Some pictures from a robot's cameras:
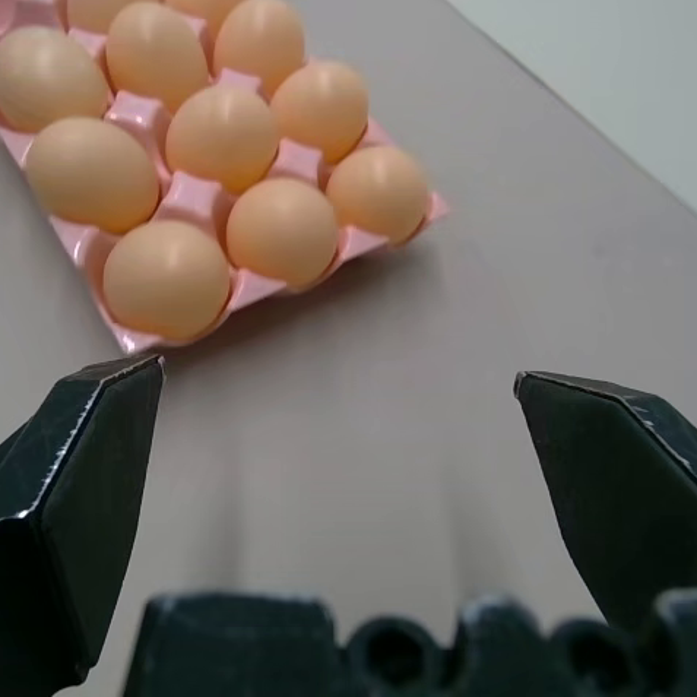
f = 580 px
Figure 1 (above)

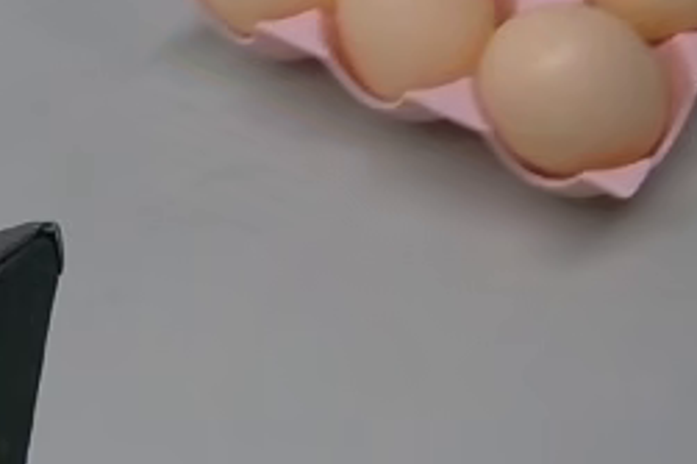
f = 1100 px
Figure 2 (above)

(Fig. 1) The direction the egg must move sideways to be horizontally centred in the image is right.
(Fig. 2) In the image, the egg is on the right.
